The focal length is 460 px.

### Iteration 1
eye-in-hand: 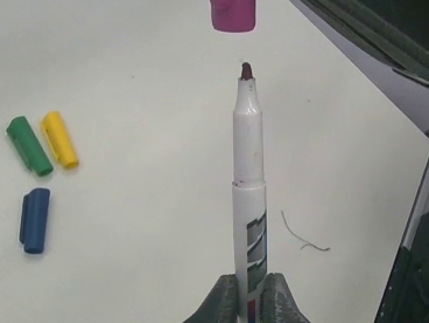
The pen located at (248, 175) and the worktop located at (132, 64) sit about 12.1 inches from each other.

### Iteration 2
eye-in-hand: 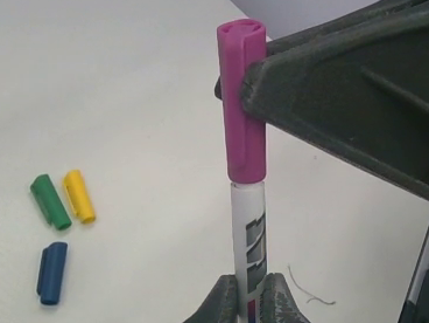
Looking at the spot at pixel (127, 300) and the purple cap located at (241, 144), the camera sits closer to the purple cap located at (241, 144).

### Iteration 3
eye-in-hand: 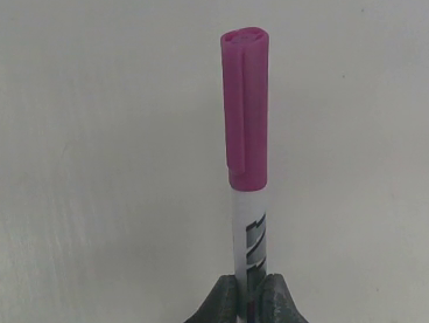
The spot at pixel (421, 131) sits 9.4 inches from the camera.
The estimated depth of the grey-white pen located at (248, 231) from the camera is 5.1 inches.
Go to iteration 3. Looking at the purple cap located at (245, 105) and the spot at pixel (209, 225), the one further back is the spot at pixel (209, 225).
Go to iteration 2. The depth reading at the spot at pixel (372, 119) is 5.1 inches.
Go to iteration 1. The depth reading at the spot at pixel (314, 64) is 21.7 inches.
